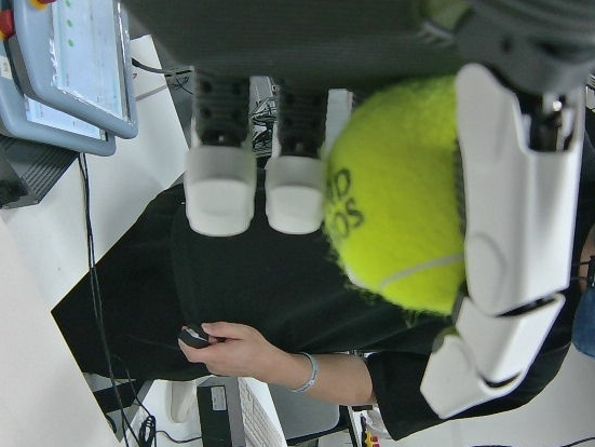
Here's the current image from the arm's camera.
I need the actual distance from pixel (362, 185) to pixel (461, 370), not the on-screen one. I need it in centimeters. A rough figure will do. Leave out the unit. 5
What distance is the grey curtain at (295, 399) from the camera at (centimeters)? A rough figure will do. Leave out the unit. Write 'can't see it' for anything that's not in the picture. can't see it
Estimate the camera's range to the yellow-green tennis ball at (399, 200). I need it in centimeters. A rough figure will do. Leave out the unit. Write 'can't see it' for anything that's not in the picture. 11
